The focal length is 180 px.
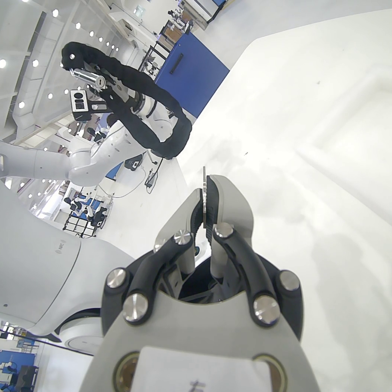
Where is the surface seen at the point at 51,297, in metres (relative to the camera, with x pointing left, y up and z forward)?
(0.288, -0.205, 0.345)

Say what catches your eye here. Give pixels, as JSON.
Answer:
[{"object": "key", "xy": [204, 181]}]

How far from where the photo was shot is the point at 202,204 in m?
0.113

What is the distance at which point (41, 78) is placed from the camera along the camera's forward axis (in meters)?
4.112

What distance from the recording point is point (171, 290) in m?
0.081

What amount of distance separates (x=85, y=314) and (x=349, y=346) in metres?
0.445

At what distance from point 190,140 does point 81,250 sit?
1.744 ft

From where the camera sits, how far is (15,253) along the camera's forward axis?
322 mm

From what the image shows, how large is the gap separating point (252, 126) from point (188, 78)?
100.8 cm

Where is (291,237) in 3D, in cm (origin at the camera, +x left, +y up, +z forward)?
(-14.6, -6.2, 26.8)

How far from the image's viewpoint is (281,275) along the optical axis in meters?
0.070

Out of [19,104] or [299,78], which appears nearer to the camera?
[299,78]

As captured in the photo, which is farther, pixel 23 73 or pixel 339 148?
pixel 23 73

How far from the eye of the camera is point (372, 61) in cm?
26.8

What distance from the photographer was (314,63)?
0.371 m

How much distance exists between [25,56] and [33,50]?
23.6 centimetres

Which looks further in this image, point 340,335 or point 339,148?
point 339,148

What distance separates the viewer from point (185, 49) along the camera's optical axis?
111.6cm
